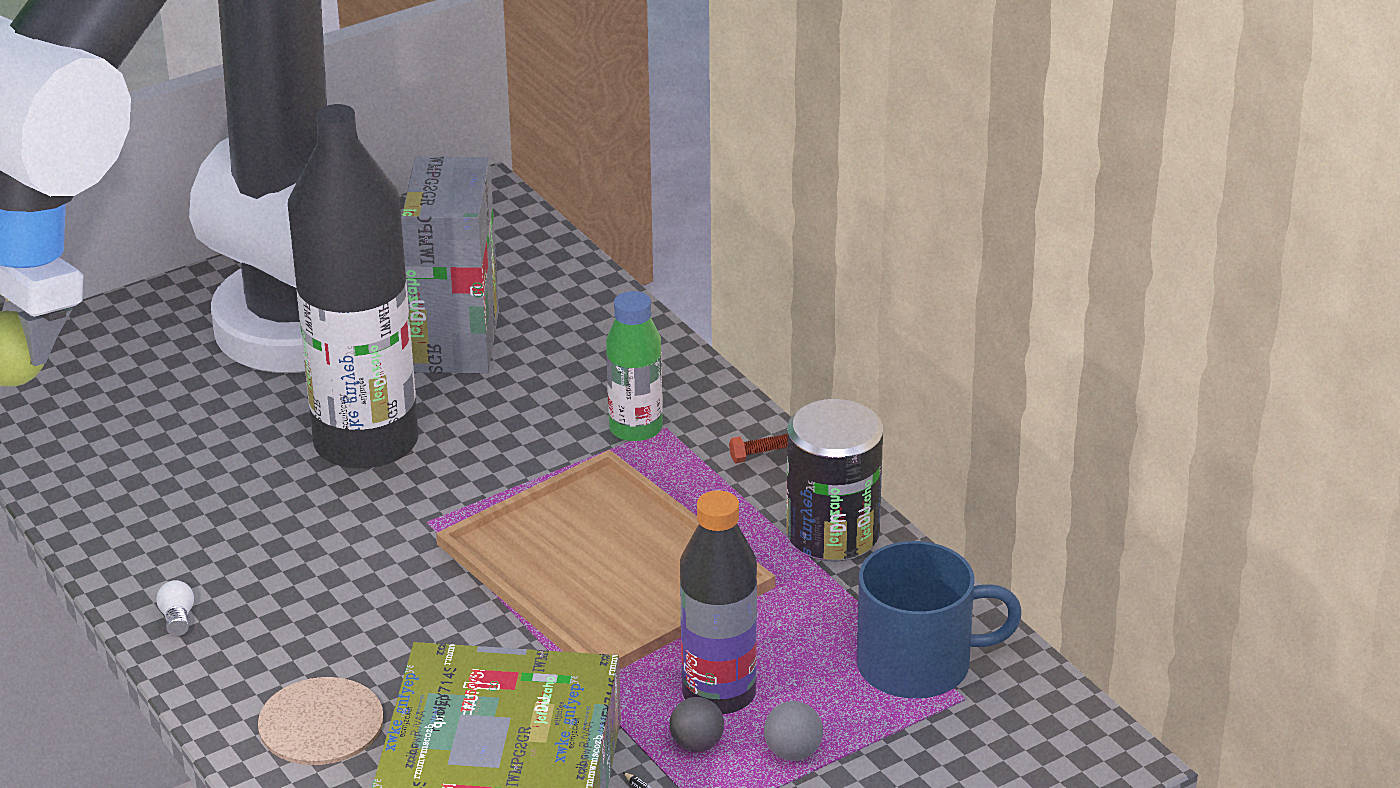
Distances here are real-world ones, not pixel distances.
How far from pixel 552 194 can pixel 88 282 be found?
3.599 feet

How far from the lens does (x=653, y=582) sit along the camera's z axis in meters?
2.29

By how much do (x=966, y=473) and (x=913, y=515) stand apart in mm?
128

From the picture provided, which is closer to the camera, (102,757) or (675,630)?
(675,630)

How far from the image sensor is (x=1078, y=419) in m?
2.56

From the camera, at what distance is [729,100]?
9.559 ft

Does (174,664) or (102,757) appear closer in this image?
(174,664)

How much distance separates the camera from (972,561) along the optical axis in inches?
110.25

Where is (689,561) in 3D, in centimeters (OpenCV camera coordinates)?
(-0.8, 12.0, 210.6)

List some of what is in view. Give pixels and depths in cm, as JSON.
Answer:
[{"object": "coaster", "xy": [320, 721], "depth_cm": 216.4}, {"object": "mug", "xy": [921, 619], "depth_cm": 213.7}]

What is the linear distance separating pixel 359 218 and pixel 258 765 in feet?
1.44

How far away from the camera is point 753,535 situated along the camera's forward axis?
2341 mm

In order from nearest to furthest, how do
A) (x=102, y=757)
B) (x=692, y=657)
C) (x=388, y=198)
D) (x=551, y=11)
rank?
(x=692, y=657)
(x=388, y=198)
(x=102, y=757)
(x=551, y=11)

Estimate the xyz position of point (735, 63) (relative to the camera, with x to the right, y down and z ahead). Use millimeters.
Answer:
(35, -323, 2879)

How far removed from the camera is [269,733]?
7.068 feet

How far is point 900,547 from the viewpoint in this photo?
7.223ft

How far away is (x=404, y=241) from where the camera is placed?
8.043 feet

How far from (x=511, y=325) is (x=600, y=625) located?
423 mm
